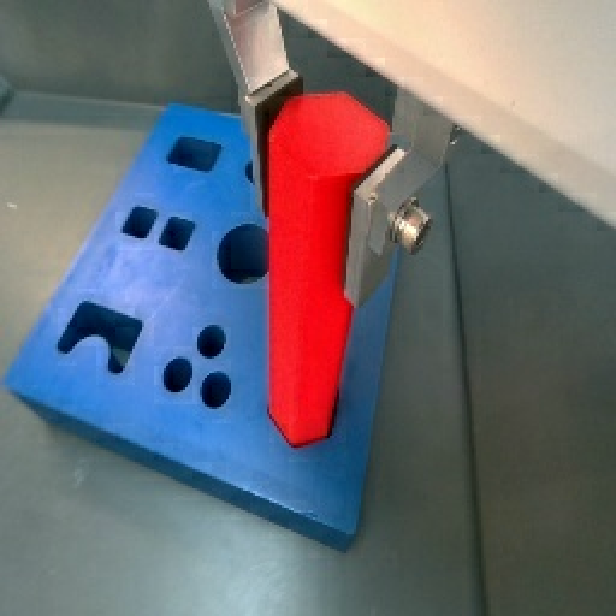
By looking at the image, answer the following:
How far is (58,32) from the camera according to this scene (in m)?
0.42

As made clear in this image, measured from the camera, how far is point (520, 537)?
0.695 ft

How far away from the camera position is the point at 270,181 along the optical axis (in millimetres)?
131

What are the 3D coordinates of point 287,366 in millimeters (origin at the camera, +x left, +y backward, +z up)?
(6, -173, -20)

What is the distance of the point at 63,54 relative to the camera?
0.43 meters

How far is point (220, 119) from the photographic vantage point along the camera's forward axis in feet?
1.10

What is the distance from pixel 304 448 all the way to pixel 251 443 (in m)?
0.03

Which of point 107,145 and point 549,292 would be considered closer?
point 549,292

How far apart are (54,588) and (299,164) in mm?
249

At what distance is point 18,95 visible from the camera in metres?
0.44

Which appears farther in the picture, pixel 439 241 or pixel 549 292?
pixel 439 241

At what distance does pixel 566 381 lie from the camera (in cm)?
22.1

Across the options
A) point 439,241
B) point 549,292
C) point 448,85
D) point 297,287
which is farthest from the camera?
point 439,241

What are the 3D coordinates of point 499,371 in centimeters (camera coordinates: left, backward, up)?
(-13.7, -25.7, -3.3)

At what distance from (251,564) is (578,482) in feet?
0.62

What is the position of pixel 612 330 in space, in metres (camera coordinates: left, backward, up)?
(-0.177, -0.211, -0.010)

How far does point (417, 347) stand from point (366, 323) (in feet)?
0.23

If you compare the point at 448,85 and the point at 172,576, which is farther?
the point at 172,576

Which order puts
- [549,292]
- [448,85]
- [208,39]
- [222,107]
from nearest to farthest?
[448,85]
[549,292]
[208,39]
[222,107]

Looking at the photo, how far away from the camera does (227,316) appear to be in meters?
0.25

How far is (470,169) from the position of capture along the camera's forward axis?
13.60 inches

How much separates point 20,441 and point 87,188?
19.3 centimetres

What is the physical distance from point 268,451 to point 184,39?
352mm
